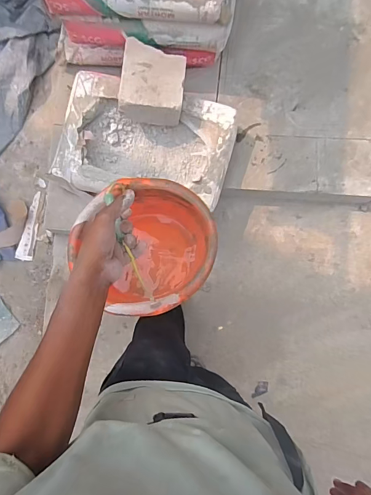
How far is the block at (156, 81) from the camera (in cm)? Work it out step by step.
Edge pixels: (157, 49), (146, 124)
Physical size ≈ 24.7 cm
Apparent size = √((157 - 146)² + (124 - 49)²) = 76 px
Focal length ≈ 350 px
Distance from the camera = focal length · physical size / apparent size = 350 · 24.7 / 76 = 113.8 cm
